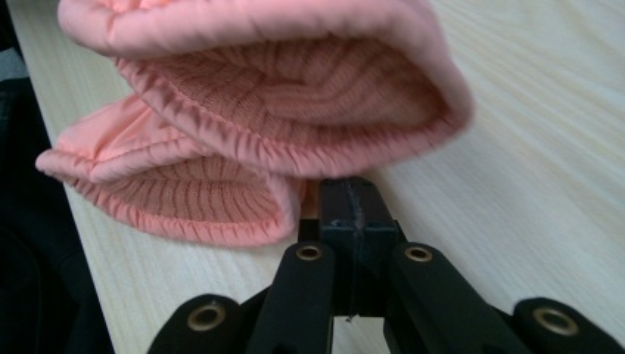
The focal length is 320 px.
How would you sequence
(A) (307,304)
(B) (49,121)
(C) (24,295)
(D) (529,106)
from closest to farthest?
(A) (307,304)
(D) (529,106)
(B) (49,121)
(C) (24,295)

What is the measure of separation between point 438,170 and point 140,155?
111 mm

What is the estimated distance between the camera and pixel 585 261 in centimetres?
11.4

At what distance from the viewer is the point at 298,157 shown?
85mm

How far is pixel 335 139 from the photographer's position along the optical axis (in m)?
0.087

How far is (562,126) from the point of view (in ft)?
0.436

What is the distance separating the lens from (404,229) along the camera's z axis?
5.06 inches

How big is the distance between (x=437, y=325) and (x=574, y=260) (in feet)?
0.324

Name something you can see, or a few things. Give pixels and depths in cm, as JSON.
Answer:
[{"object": "open knit-lined cuffs", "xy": [295, 95], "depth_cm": 7.7}]

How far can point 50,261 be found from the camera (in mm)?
235

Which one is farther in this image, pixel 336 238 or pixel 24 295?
pixel 24 295

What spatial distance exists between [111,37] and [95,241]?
0.126 meters

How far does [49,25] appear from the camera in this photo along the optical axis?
0.225 m

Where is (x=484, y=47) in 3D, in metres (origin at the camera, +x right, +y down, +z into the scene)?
(0.083, -0.062, 0.153)

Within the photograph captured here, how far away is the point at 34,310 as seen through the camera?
0.729 ft

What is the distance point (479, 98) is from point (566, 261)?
0.074m

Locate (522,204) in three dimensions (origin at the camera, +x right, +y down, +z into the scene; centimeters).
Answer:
(8.2, 1.1, 12.4)

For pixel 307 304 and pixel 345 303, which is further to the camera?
pixel 345 303
